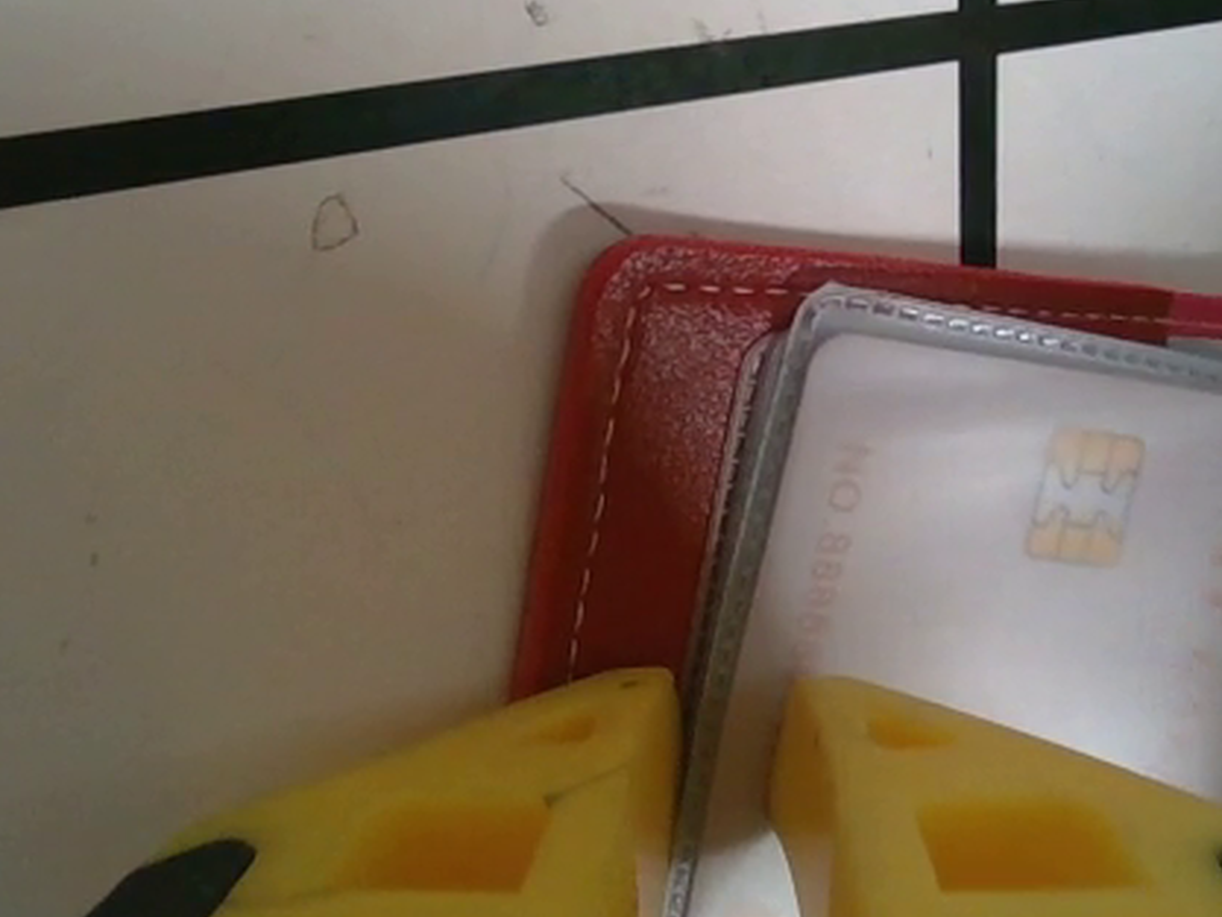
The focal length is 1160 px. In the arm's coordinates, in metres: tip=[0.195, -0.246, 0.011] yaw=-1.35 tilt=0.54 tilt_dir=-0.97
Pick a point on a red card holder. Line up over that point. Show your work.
Red card holder: at (669, 323)
Going straight down, the gripper lands at: (735, 721)
Error right in the image: about -0.005 m
Error up in the image: about 0.034 m
Image right, in the arm's axes = (cos(yaw), sin(yaw)) = (cos(-1.35), sin(-1.35)) = (0.219, -0.976)
Image up, in the arm's axes = (-sin(yaw), cos(yaw)) = (0.976, 0.219)
Move = error right * image right + error up * image up = -0.005 * (0.219, -0.976) + 0.034 * (0.976, 0.219) = (0.032, 0.012) m
Goal = tip + move = (0.195, -0.246) + (0.032, 0.012) = (0.227, -0.234) m
Length of the move = sqrt(0.032^2 + 0.012^2) = 0.034 m
Lined up before the move (within 0.02 m)? 0.034 >= 0.02, so no
